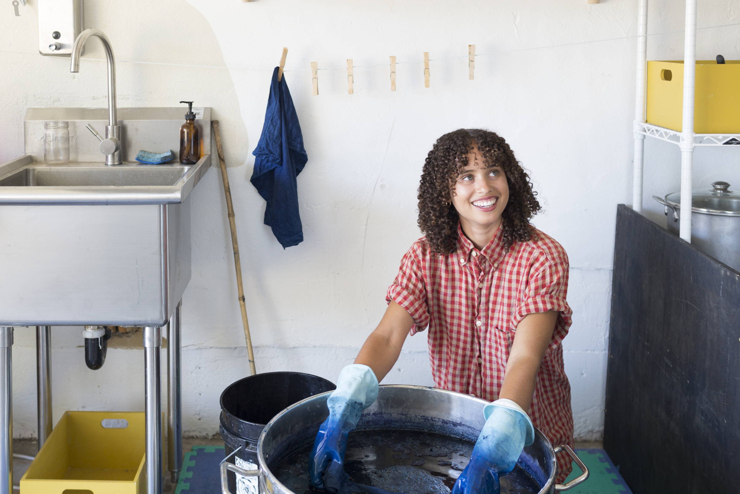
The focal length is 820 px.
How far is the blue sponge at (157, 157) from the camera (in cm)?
285.9
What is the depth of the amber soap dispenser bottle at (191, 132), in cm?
282.6
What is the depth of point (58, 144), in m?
2.893
